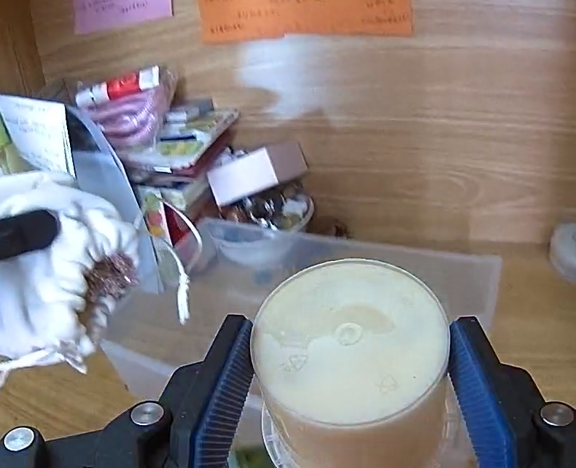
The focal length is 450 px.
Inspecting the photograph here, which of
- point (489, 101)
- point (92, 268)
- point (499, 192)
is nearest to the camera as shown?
point (92, 268)

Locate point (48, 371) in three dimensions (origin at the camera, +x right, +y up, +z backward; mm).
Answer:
(-228, -128, -366)

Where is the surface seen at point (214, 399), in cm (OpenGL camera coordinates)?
(-1.6, -3.4, -8.7)

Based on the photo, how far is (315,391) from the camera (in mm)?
101

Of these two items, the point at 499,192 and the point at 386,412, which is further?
the point at 499,192

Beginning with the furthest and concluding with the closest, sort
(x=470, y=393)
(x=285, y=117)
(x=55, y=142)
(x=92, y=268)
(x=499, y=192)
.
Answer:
(x=285, y=117) > (x=499, y=192) > (x=55, y=142) > (x=92, y=268) > (x=470, y=393)

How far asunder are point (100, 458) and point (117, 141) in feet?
1.250

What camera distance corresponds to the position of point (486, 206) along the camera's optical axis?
0.415m

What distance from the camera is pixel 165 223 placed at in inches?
16.12

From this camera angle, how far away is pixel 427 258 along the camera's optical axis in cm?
31.6

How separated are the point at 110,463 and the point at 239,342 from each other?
0.157ft

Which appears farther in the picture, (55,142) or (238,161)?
(238,161)

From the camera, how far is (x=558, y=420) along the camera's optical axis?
0.067 m

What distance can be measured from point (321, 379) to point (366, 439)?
0.060 feet

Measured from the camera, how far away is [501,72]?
0.342m

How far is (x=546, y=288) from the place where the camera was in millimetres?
362

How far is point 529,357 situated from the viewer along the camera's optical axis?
0.305 metres

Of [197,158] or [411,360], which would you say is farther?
[197,158]

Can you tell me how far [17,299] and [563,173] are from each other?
1.441 feet

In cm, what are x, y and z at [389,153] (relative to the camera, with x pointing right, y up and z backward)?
(9.8, 7.8, -42.4)

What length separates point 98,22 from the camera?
0.447 metres

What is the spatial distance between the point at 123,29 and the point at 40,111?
172 millimetres

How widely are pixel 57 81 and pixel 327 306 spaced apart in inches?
21.23
